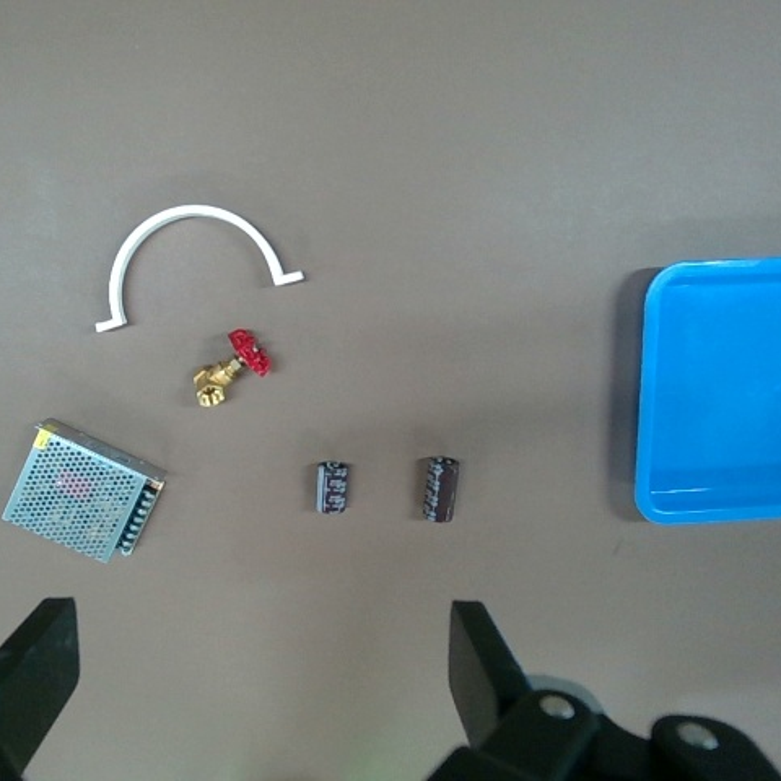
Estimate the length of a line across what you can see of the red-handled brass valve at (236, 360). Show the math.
Physical size ≈ 7.4 cm
Edges: (195, 387), (259, 346)
Size in pixels = √((259 − 195)² + (387 − 346)²) = 76 px
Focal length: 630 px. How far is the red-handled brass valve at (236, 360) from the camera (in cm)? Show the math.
Distance = focal length × physical size / size in pixels = 630 × 7.4 / 76 = 61.3 cm
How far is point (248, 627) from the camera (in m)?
0.67
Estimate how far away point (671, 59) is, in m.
0.60
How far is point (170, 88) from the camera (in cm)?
57.9
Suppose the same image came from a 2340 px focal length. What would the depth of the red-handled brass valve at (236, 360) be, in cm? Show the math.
Distance = focal length × physical size / size in pixels = 2340 × 7.4 / 76 = 227.8 cm
